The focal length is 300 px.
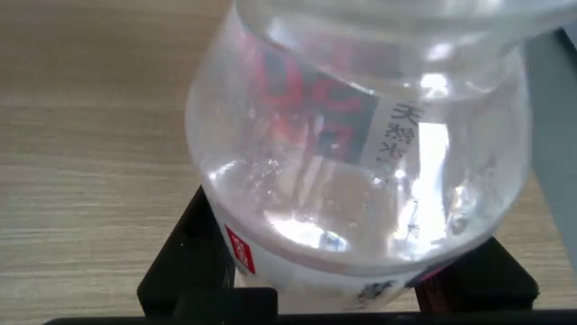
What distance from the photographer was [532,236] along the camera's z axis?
0.250m

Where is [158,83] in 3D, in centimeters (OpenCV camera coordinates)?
(-11.3, -6.8, 25.4)

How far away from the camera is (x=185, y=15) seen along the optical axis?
29.4cm

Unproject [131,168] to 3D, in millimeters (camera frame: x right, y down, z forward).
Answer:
(-117, 5, 219)

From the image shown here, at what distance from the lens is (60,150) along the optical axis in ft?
0.706

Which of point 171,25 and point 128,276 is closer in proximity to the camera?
point 128,276

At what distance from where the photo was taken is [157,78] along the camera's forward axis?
25.6cm

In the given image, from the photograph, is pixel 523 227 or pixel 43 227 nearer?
pixel 43 227

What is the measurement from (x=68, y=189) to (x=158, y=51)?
14.2 cm

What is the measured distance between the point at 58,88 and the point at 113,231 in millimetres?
132

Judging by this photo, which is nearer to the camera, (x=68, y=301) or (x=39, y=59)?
(x=68, y=301)

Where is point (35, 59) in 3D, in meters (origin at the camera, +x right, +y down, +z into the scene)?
(-0.212, -0.086, 0.243)

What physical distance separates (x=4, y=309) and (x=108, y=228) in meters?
0.067

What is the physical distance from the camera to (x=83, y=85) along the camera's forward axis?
24.1 centimetres

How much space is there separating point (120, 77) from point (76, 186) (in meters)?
0.101

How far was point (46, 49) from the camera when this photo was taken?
249mm

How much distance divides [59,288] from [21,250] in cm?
3.6

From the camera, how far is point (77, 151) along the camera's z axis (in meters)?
0.217

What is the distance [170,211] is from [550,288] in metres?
0.302

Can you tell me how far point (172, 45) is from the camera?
0.275 meters

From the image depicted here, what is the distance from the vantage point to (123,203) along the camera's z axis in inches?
8.15
